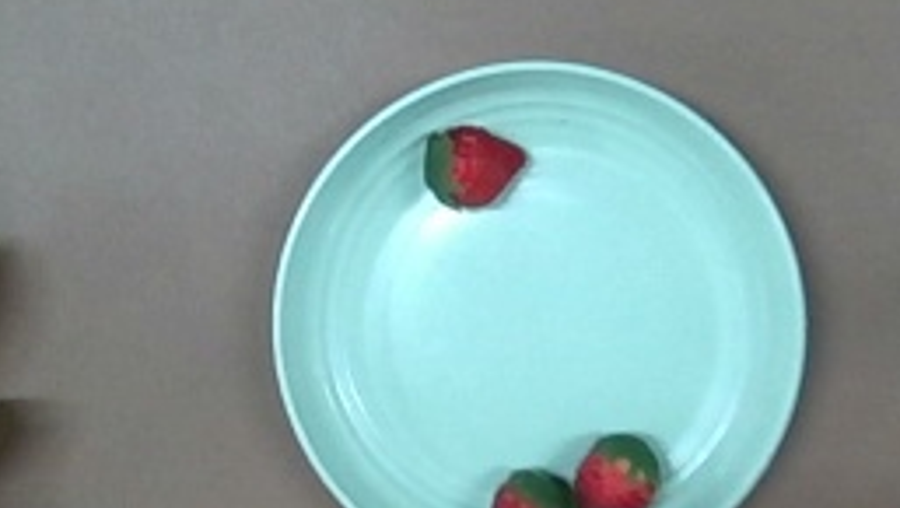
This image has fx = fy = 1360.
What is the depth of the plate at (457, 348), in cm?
50.9
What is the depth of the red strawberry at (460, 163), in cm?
50.0
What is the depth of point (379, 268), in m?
0.53
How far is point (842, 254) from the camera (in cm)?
52.1
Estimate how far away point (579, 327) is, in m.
0.53
